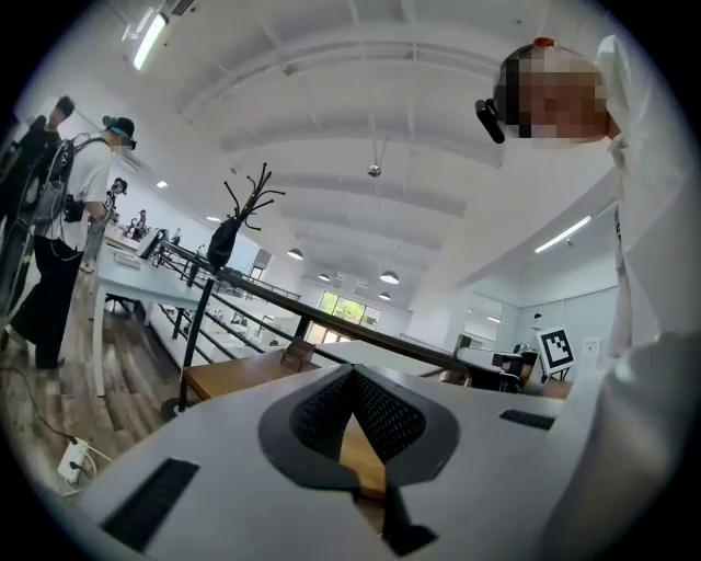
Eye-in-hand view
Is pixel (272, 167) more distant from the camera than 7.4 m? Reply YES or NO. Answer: NO.
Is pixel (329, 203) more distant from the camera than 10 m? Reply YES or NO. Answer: NO.
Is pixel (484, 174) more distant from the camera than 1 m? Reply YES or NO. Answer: YES.
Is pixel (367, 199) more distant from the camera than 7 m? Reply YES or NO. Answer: NO.
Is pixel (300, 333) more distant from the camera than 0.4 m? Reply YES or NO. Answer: YES.
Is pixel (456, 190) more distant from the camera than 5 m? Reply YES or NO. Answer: NO.
